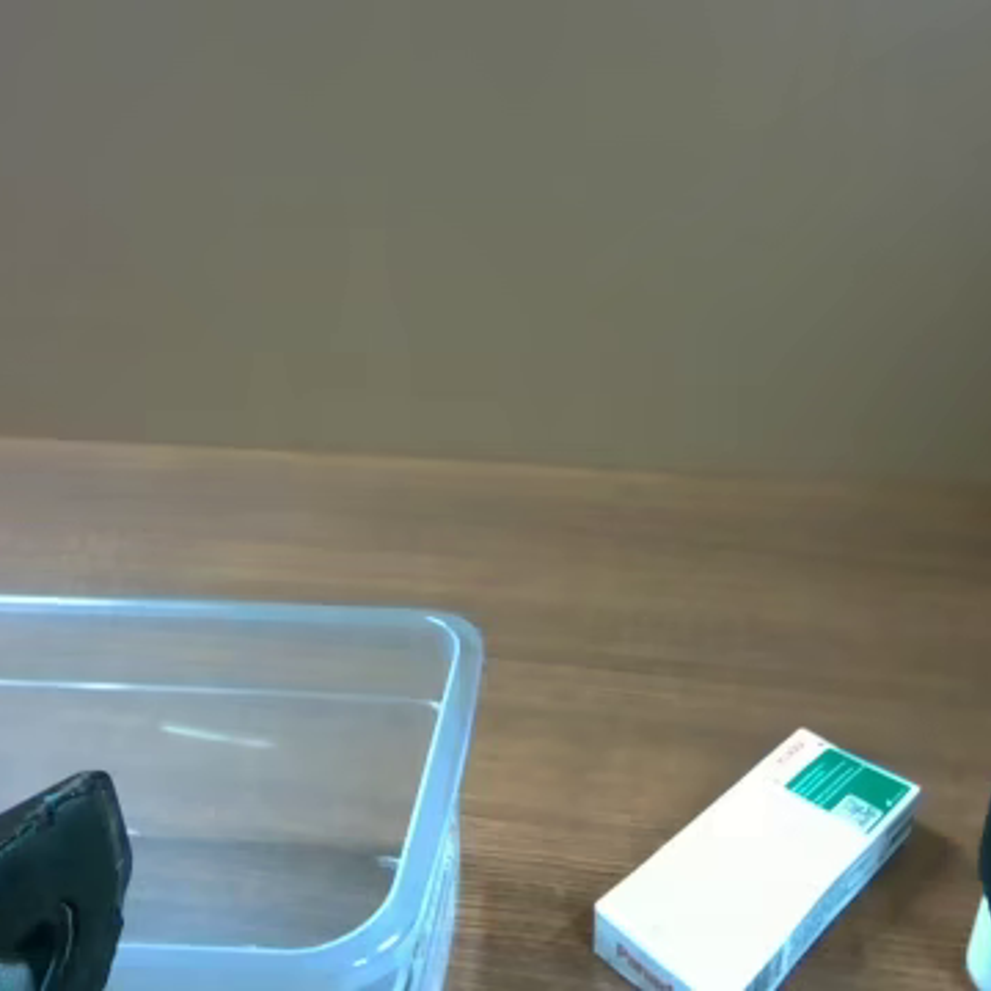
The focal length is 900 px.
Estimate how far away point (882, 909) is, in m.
0.31
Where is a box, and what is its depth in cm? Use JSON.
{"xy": [717, 912], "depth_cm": 27.4}
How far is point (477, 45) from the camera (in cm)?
53.0
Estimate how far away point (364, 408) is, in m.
0.65
